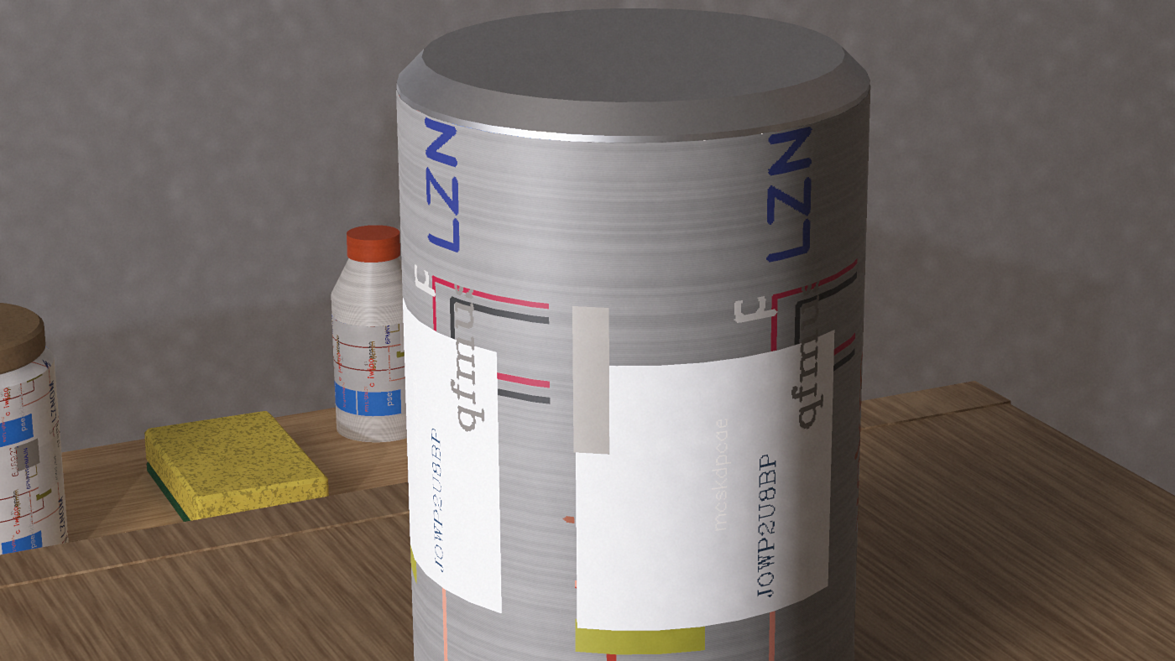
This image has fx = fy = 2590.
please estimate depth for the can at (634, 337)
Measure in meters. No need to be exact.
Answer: 0.4
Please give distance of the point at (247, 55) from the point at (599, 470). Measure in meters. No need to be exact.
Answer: 2.3
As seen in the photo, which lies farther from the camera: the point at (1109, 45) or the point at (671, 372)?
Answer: point at (1109, 45)
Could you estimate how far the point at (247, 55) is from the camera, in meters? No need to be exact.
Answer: 2.7
